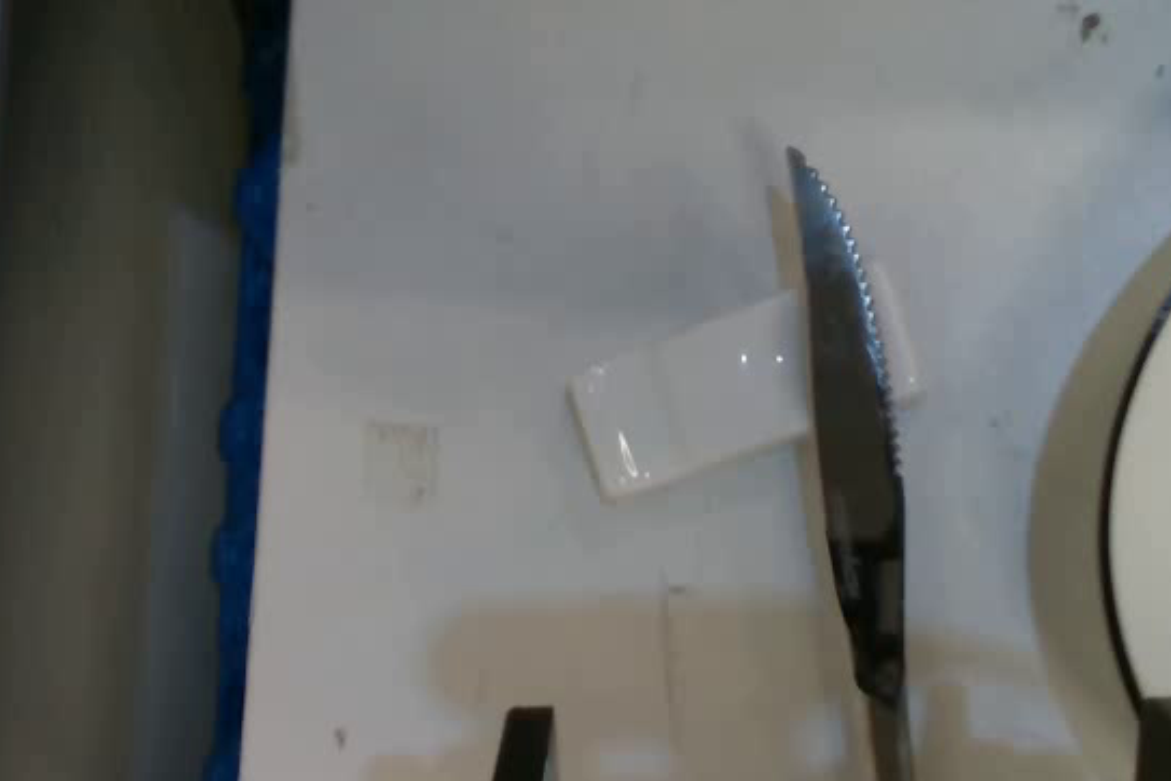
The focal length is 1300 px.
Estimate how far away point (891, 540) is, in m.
0.28
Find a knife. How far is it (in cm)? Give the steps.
Position in the image: (850, 389)
Edges: (831, 554), (902, 545)
Size in pixels = sqrt((902 - 831)^2 + (554 - 545)^2) = 72 px
Actual size: about 1.5 cm
Distance from the camera = focal length * actual size / size in pixels = 1300 * 1.5 / 72 = 27.1 cm
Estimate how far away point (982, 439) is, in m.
0.29
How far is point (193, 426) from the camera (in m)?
0.67
